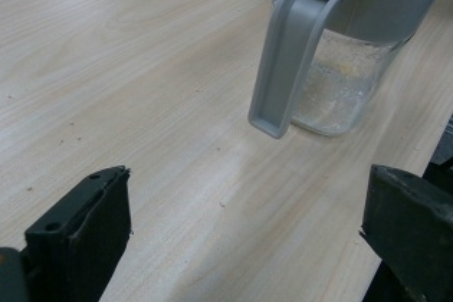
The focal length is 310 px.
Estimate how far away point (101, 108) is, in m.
0.203
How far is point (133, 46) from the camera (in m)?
0.246
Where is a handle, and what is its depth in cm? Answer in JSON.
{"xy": [304, 5], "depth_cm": 13.0}
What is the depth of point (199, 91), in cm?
22.0
